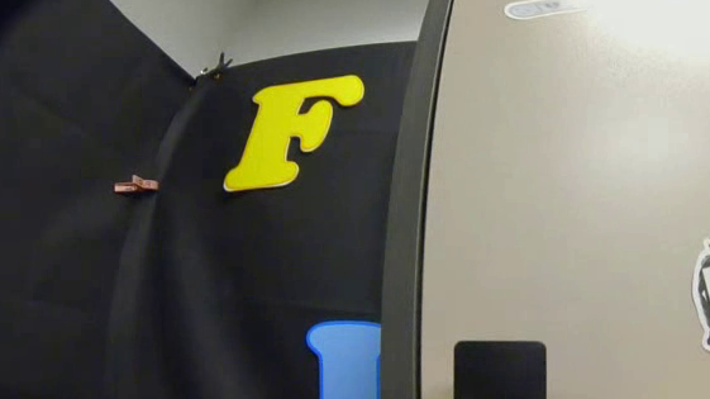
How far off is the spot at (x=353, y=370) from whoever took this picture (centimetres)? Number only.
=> 57.5
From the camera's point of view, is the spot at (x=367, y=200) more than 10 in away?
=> Yes
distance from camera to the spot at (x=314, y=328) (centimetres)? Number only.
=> 63.8
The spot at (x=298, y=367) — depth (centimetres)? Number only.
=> 62.9
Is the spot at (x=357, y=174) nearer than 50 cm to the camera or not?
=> No
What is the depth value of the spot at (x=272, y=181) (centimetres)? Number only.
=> 81.0
